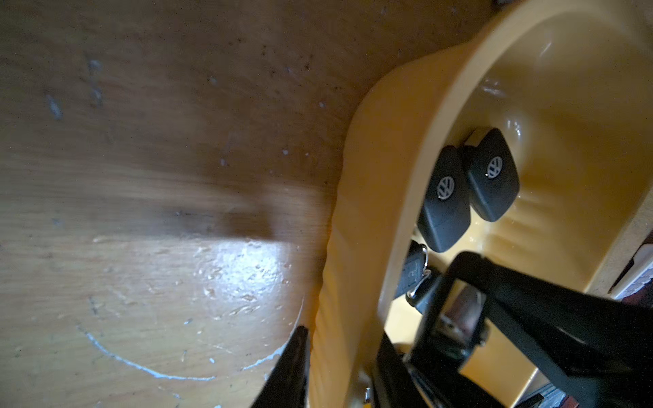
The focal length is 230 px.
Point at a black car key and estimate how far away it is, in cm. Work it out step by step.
Location: (488, 163)
Edge pixels: (481, 128), (499, 216)
Apparent span = √((499 - 481)² + (216 - 128)²) = 90 px
Real span ≈ 5.9 cm
Depth = focal length · real span / apparent span = 230 · 5.9 / 90 = 15.1 cm
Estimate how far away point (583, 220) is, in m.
0.14
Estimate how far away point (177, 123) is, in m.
0.09
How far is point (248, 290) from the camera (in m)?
0.12
